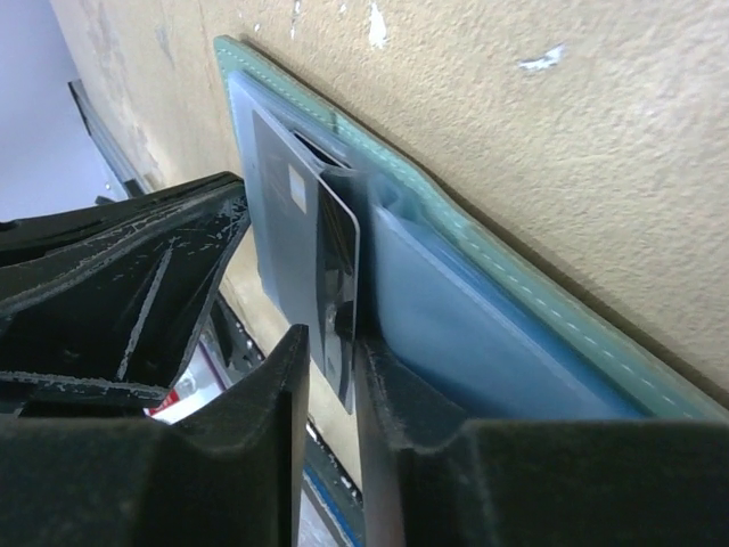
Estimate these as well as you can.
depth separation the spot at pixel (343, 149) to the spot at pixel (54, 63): 41cm
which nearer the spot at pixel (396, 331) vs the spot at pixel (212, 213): the spot at pixel (396, 331)
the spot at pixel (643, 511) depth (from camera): 3cm
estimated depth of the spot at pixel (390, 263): 11cm
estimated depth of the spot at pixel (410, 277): 10cm
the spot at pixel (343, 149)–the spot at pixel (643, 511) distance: 9cm
